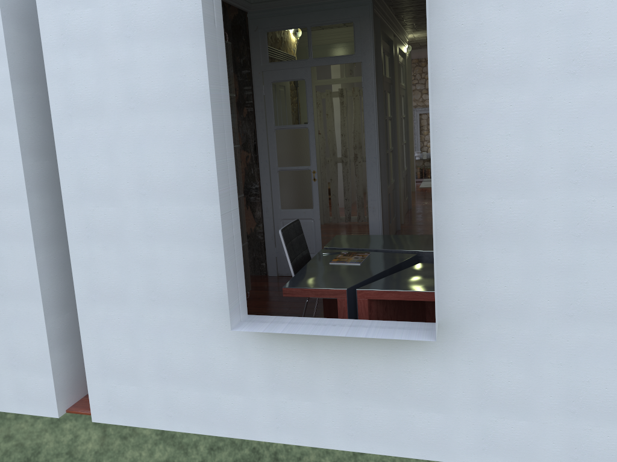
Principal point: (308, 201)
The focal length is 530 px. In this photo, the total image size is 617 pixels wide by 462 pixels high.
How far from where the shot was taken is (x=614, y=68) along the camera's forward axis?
6.88 feet

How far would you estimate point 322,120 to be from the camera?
27.3ft

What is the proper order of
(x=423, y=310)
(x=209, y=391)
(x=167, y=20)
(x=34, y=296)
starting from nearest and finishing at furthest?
(x=167, y=20)
(x=209, y=391)
(x=34, y=296)
(x=423, y=310)

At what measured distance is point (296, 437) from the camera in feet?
9.05

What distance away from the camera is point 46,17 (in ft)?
9.08

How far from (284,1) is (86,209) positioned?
324 cm

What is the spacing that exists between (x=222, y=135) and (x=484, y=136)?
117 centimetres

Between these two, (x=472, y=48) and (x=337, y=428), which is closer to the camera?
(x=472, y=48)

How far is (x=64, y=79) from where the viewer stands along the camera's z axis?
9.18 feet

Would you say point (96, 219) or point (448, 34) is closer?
point (448, 34)

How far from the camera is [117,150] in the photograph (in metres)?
2.78

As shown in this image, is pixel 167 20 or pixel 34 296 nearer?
pixel 167 20

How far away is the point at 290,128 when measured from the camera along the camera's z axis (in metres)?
5.50

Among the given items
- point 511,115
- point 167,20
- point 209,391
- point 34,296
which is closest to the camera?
point 511,115

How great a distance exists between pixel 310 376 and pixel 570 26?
1967 millimetres

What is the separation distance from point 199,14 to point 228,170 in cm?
76

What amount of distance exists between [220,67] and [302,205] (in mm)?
3231

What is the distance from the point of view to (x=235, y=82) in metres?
5.60

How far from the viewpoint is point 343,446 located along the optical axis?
106 inches

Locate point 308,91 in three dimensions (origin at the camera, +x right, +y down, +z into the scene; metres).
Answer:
(0.00, -1.11, 5.38)

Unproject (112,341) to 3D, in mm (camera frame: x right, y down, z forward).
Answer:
(-1097, 788, 2983)

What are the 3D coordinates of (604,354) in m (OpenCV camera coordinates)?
(1.26, 0.65, 2.28)

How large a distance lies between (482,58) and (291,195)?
3559 mm
